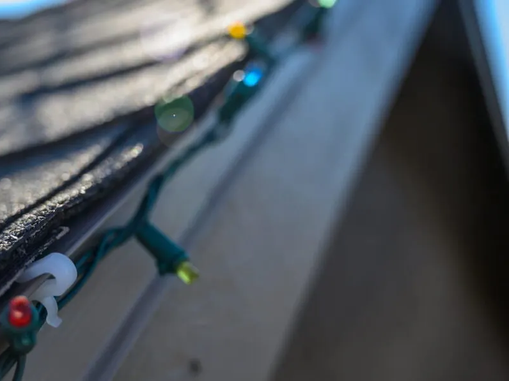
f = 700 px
From where the picture was taken, the white plastic clip is about 0.32 m away.
